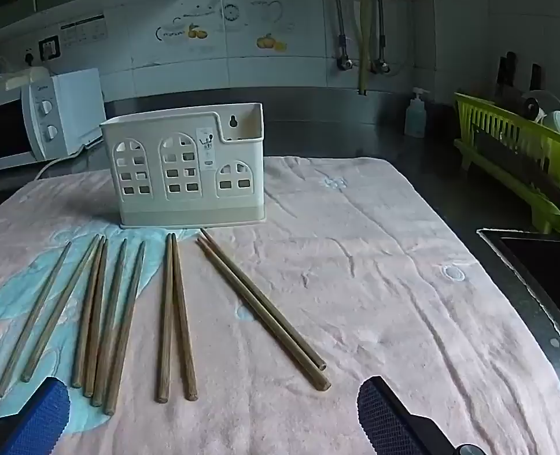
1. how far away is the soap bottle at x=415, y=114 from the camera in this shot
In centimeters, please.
approximately 103.0 centimeters
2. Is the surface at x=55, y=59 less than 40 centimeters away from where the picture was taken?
no
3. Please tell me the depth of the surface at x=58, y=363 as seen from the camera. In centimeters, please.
approximately 23.2 centimeters
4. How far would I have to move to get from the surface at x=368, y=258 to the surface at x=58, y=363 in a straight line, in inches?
approximately 12.6 inches
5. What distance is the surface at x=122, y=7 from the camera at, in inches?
approximately 38.1 inches
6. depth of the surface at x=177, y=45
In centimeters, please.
approximately 106.2 centimeters
